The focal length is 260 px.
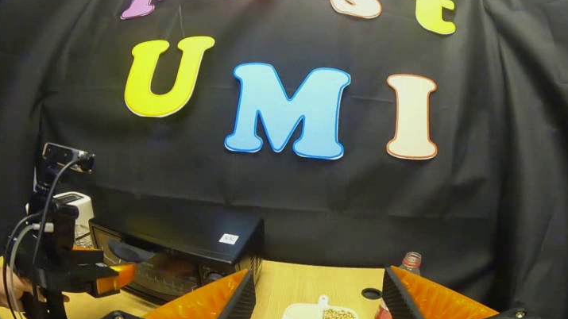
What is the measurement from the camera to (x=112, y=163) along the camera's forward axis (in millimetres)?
751

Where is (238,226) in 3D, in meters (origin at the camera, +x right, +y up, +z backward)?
(-0.094, -0.152, -0.494)

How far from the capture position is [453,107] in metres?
0.663

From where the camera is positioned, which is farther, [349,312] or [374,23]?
[374,23]

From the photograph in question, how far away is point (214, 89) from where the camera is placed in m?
0.716

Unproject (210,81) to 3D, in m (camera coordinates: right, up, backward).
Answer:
(-0.227, 0.266, -0.717)

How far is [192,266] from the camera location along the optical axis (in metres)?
0.359

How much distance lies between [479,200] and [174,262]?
33.58 inches

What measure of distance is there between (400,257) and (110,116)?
1.089m

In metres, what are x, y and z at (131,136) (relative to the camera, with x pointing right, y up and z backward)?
(-0.511, 0.088, -0.740)

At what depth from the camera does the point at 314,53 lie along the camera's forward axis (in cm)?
69.7

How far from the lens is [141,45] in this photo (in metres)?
0.718

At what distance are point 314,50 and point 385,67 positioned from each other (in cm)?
22.3

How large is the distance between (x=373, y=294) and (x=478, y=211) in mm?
478

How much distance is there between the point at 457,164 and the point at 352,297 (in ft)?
1.784

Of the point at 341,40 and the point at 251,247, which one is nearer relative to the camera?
the point at 251,247

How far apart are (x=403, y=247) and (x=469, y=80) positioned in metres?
0.669

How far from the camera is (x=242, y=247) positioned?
0.406 m

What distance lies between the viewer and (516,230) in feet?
1.640

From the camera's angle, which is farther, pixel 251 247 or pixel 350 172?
pixel 350 172

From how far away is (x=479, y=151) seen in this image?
25.44 inches
